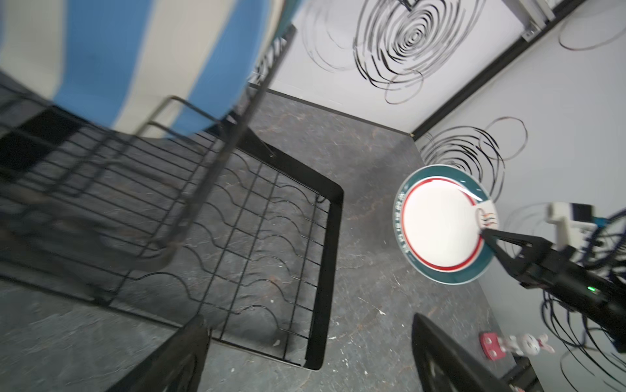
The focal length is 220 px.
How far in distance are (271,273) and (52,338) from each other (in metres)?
0.244

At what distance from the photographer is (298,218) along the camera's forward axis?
1.357 feet

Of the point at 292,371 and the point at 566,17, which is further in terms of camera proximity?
the point at 566,17

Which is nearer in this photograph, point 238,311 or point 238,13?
point 238,13

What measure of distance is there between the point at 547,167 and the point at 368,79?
1.708 feet

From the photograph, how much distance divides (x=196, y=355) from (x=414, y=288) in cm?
52.1

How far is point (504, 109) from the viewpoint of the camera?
65.6 cm

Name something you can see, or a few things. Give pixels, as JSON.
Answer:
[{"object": "black wire dish rack", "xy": [325, 220]}]

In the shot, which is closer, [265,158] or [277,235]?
[277,235]

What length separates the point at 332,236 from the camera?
0.387 meters

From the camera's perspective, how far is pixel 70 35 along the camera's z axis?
0.121 meters

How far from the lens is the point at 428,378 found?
0.265 feet

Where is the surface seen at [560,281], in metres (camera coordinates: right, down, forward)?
(0.363, 0.112, 0.318)

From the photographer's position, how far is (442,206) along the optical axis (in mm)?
407

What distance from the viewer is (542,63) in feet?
1.939

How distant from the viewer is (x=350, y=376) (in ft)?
1.149

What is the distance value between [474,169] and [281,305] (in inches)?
28.85

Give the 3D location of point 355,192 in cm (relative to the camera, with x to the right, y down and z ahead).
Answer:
(11.3, -1.4, 55.1)
